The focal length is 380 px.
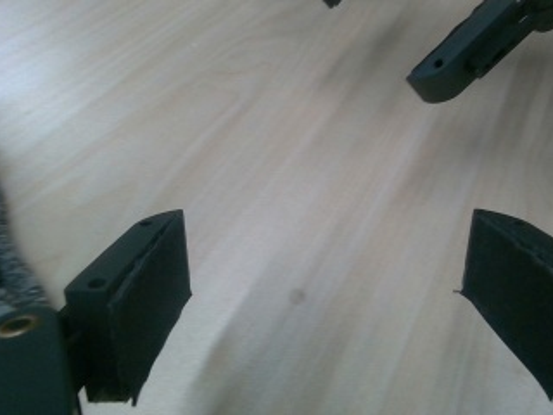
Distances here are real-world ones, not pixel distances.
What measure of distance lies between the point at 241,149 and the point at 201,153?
0.062ft

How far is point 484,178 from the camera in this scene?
17.8 cm

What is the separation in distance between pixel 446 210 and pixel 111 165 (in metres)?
0.15

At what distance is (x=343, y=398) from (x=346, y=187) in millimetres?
88

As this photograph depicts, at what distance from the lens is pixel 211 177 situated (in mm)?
173

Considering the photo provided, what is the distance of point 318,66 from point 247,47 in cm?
4.4

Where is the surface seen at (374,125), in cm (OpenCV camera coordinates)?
(5.1, -4.3, 19.4)

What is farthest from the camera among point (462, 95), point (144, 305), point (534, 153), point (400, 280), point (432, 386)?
point (462, 95)

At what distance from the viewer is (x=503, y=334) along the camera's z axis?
8.1cm

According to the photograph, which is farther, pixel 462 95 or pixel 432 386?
pixel 462 95

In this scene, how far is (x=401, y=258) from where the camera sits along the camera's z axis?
15.4 cm

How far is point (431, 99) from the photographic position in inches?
5.42

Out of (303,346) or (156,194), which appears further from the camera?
(156,194)

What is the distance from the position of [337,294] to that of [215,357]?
5.1 cm

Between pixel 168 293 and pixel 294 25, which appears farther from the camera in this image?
pixel 294 25

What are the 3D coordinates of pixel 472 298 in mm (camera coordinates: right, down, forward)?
(50, 23, 93)

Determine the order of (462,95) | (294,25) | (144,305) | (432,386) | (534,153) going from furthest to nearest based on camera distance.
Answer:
(294,25) → (462,95) → (534,153) → (432,386) → (144,305)

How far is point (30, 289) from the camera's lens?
0.442 ft

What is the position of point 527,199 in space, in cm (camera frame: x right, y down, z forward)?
(11.9, -0.4, 17.2)

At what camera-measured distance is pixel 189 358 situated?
0.13 metres

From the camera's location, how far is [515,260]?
0.08 meters

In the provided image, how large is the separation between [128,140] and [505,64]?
224 millimetres

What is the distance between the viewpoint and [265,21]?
240 mm
